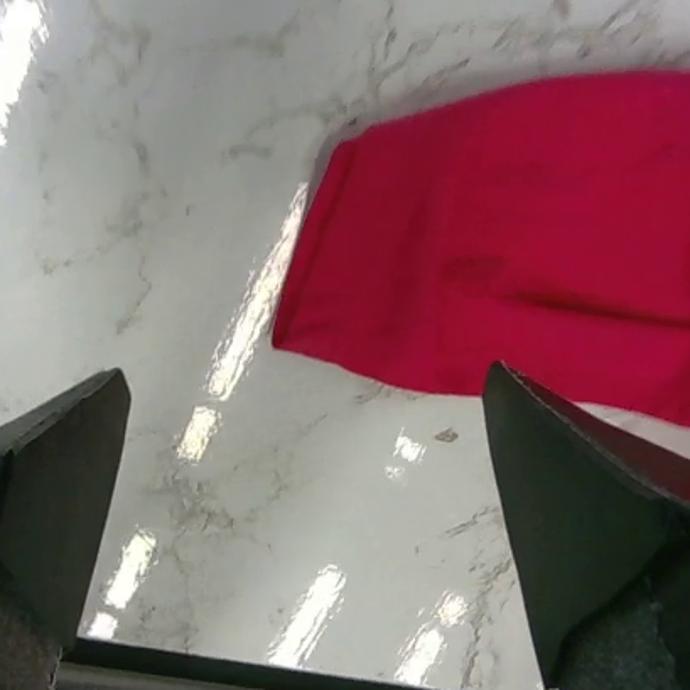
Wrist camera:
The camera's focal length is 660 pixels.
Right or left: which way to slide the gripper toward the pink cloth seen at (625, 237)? right
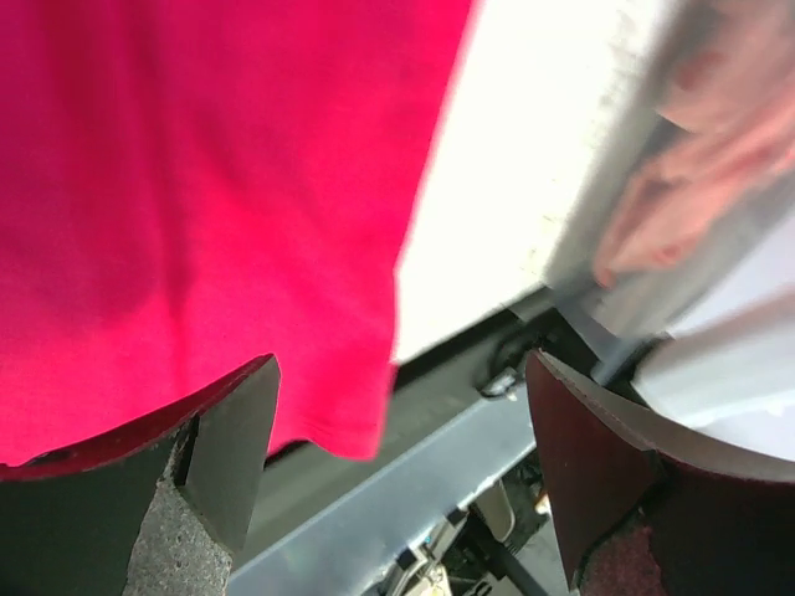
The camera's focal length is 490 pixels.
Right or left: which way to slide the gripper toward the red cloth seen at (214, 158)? left
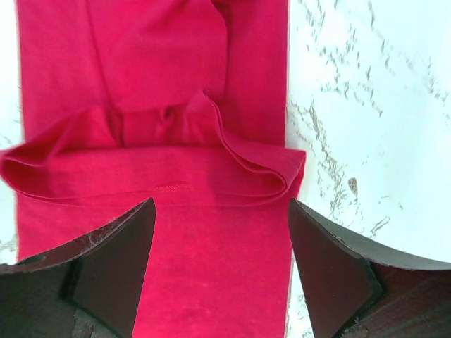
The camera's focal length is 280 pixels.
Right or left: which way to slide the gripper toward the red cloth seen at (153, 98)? left
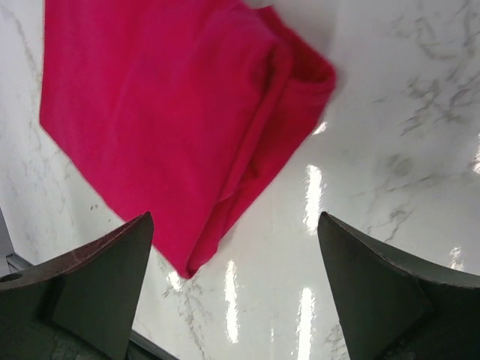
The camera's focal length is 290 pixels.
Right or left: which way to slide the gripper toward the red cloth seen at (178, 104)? left
